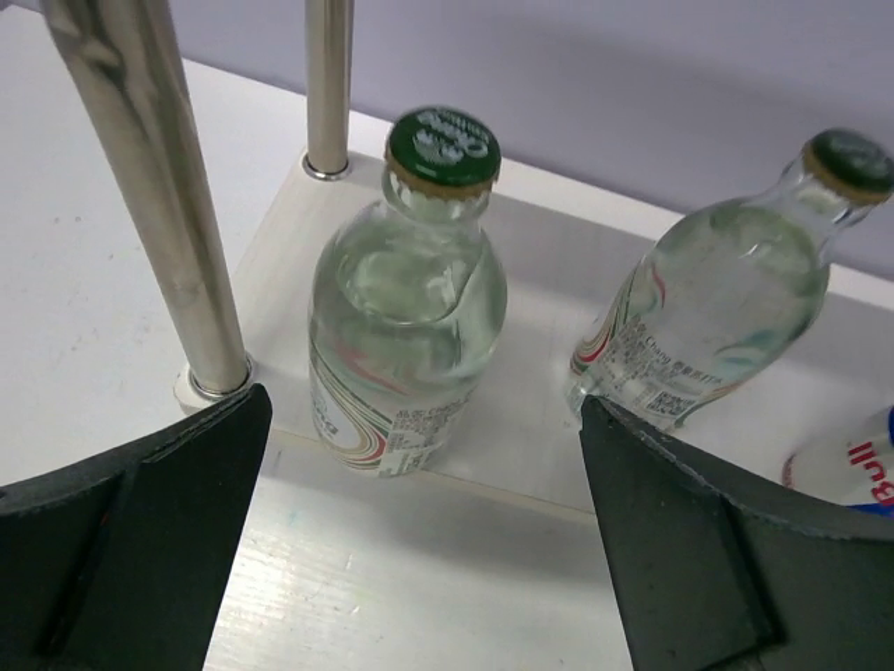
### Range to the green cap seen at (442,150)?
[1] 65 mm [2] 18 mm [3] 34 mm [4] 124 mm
[4] 124 mm

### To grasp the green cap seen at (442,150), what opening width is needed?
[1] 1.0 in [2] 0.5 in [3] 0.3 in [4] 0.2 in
[1] 1.0 in

